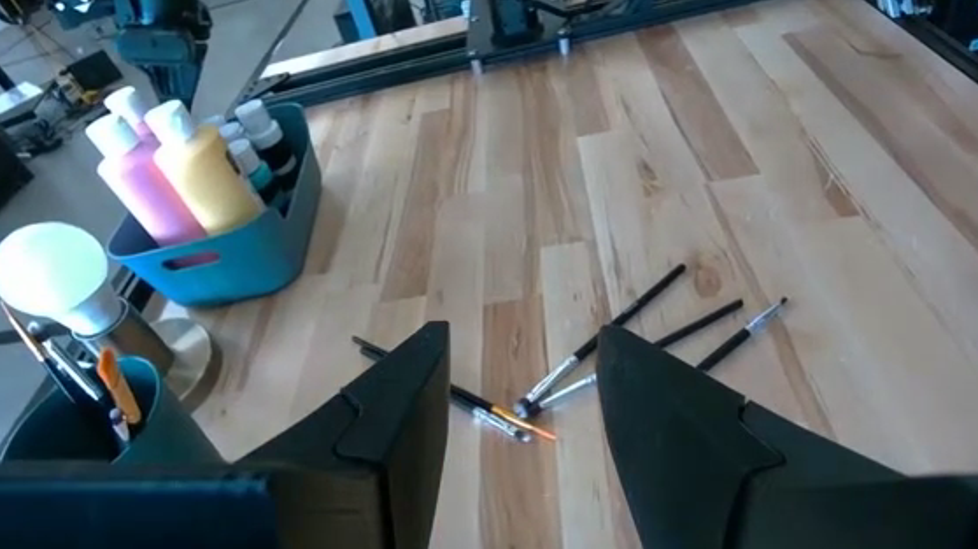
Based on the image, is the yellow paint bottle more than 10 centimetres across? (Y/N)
N
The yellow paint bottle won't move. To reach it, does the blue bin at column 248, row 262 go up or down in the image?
up
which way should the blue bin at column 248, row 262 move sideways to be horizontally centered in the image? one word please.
right
